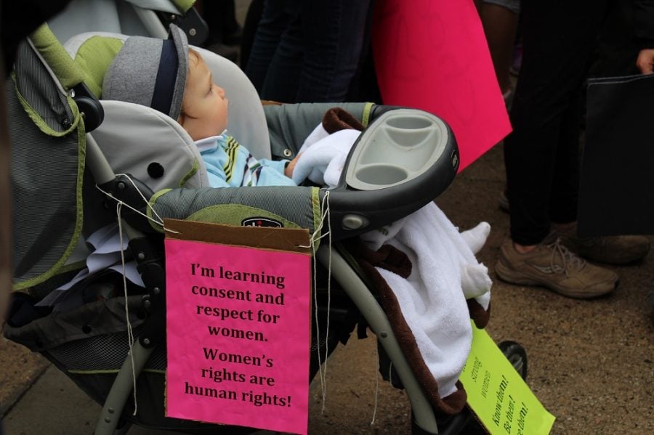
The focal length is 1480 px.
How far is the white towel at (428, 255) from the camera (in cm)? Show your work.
Edges: (317, 125), (469, 352)
Real size ≈ 39.7 cm
Size in the image = √((469 - 317)² + (352 - 125)²) = 273 px
Depth = focal length · real size / size in the image = 1480 · 39.7 / 273 = 215.2 cm
